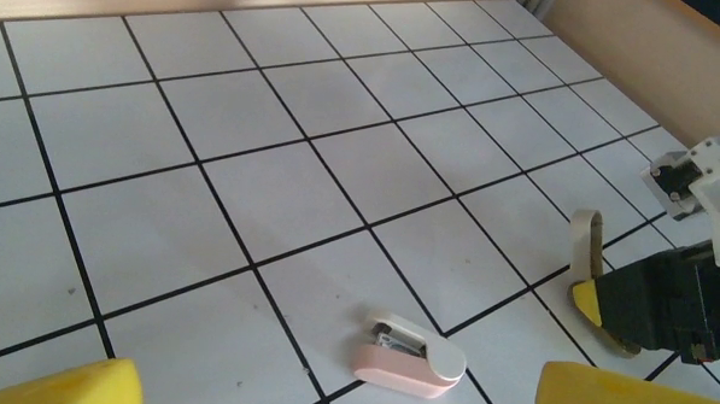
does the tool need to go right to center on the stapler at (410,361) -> Yes.
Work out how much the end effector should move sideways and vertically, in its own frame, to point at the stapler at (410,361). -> Right by 45 millimetres, then down by 138 millimetres.
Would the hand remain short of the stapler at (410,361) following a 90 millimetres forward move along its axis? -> Yes.
